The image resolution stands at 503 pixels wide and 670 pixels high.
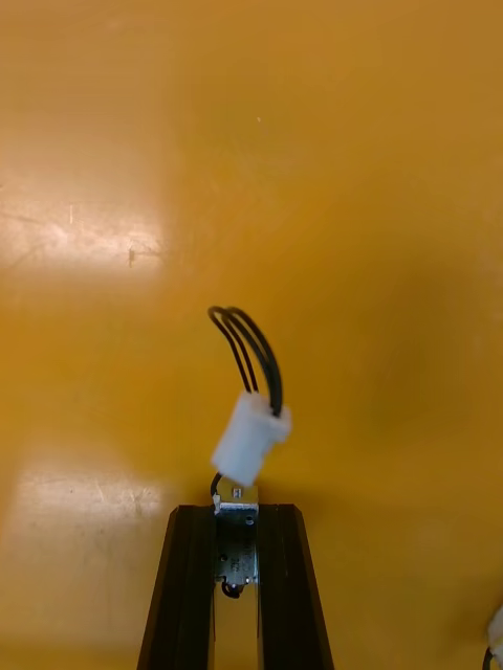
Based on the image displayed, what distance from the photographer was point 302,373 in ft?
0.32

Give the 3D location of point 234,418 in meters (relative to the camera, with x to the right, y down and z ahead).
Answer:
(-0.002, 0.023, 0.100)

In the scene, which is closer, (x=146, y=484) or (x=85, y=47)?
(x=85, y=47)

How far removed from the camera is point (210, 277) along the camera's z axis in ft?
0.31

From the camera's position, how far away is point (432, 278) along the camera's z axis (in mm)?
93

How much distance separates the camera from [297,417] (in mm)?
100

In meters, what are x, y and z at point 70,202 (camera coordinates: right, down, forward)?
(-0.038, -0.027, 0.092)

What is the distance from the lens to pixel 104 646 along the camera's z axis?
11.7cm

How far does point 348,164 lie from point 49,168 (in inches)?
2.58

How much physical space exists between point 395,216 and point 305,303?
1.08 inches

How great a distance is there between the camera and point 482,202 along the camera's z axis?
8.9 cm

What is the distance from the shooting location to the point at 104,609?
11.4 centimetres

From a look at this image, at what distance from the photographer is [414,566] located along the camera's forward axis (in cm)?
10.8

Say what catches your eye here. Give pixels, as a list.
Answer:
- black cable [275,383]
